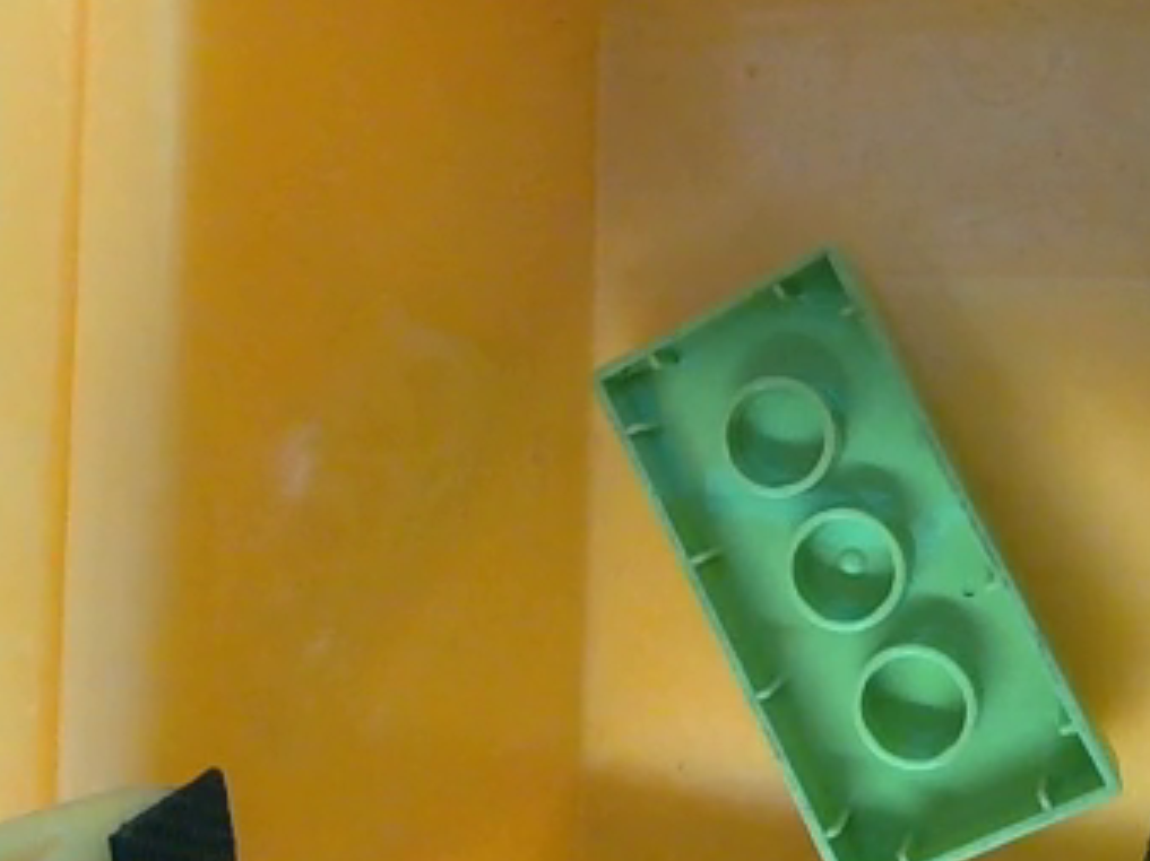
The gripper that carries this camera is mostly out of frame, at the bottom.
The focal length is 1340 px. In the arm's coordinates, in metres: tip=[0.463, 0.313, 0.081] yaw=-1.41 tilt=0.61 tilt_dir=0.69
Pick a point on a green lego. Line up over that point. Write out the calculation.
Green lego: at (853, 581)
Where the gripper would land: (824, 724)
Error right in the picture ≈ 0.003 m
Error up in the picture ≈ 0.015 m
Picture right, in the arm's axes = (cos(yaw), sin(yaw)) = (cos(-1.41), sin(-1.41)) = (0.160, -0.987)
Picture up, in the arm's axes = (-sin(yaw), cos(yaw)) = (0.987, 0.160)
Move = error right × picture right + error up × picture up = 0.003 × (0.160, -0.987) + 0.015 × (0.987, 0.160) = (0.015, -0.001) m
Goal = tip + move = (0.463, 0.313) + (0.015, -0.001) = (0.478, 0.312) m
Length of the move = √(0.015² + (-0.001)²) = 0.015 m
Lined up before moving (within 0.02 m)? 0.015 < 0.02, so yes
